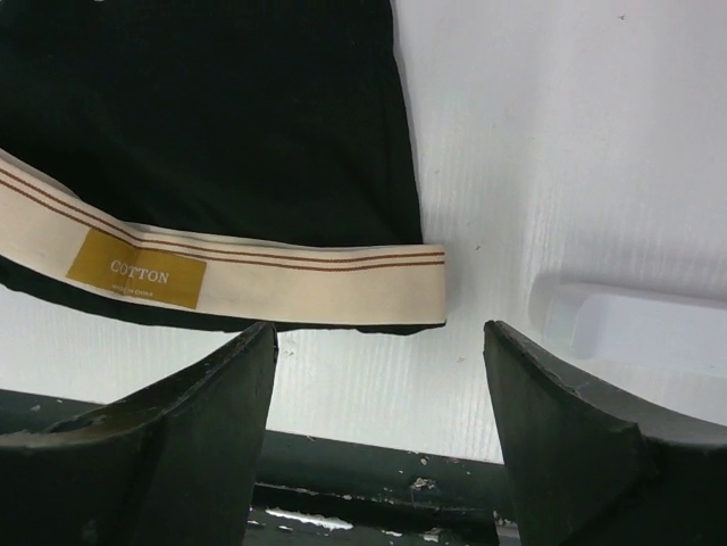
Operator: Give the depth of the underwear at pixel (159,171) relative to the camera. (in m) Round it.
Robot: 0.23 metres.
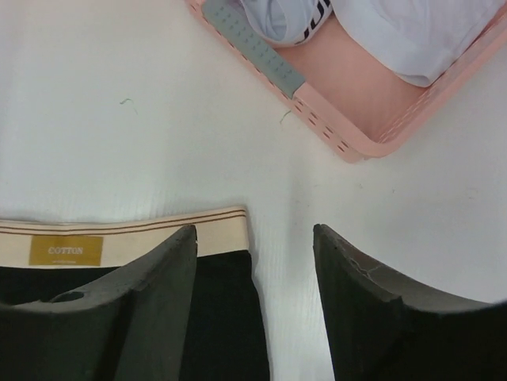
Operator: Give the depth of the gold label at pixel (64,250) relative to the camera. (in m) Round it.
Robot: 0.27 metres.
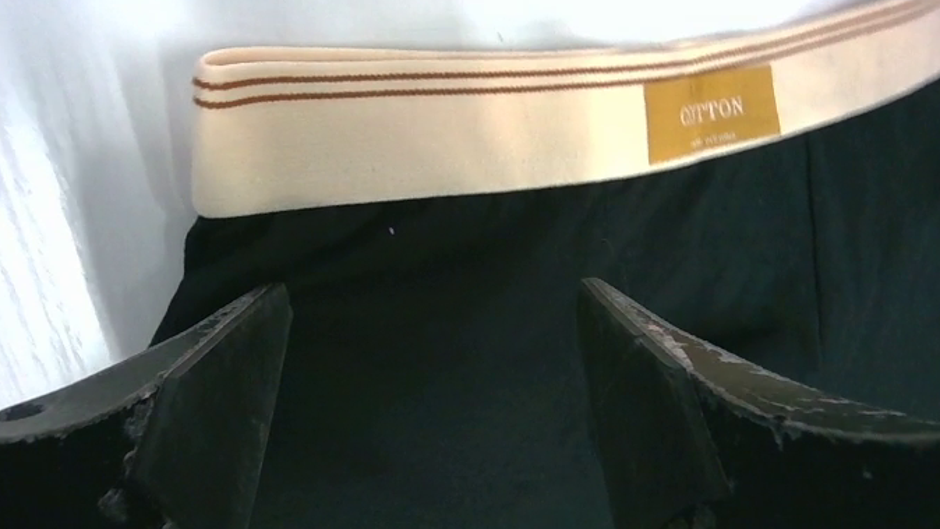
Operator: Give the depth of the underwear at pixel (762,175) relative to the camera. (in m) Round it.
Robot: 0.20 metres.
